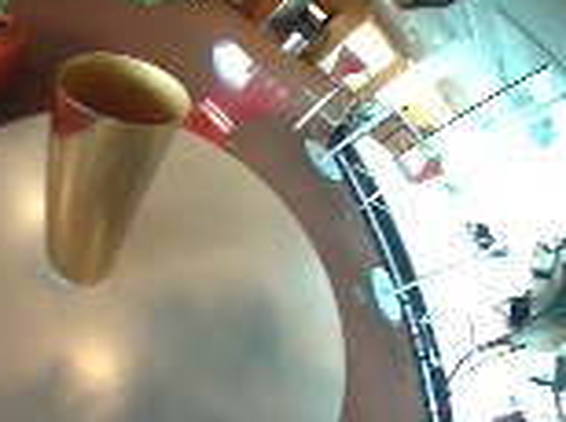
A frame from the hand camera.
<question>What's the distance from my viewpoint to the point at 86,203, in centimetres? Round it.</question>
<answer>21</answer>
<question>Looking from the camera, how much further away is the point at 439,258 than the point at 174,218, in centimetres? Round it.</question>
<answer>231</answer>
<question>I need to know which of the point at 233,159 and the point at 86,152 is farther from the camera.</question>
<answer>point at 233,159</answer>
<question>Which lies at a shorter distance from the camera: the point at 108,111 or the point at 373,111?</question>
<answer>point at 108,111</answer>
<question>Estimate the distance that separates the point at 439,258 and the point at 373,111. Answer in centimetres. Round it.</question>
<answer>235</answer>
